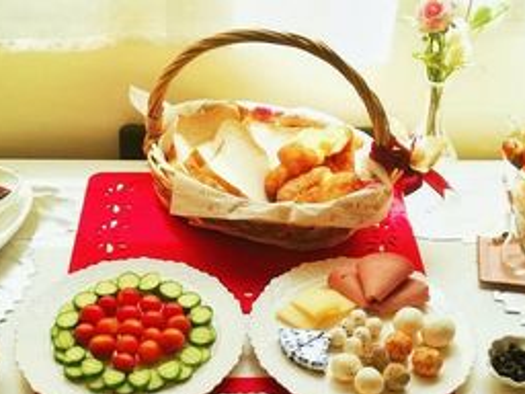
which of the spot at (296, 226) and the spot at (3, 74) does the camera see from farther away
It's the spot at (3, 74).
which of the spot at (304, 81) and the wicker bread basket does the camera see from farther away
It's the spot at (304, 81).
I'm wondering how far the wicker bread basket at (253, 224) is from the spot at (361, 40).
Roughly 1.1 feet.
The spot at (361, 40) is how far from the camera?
Around 5.2 feet.
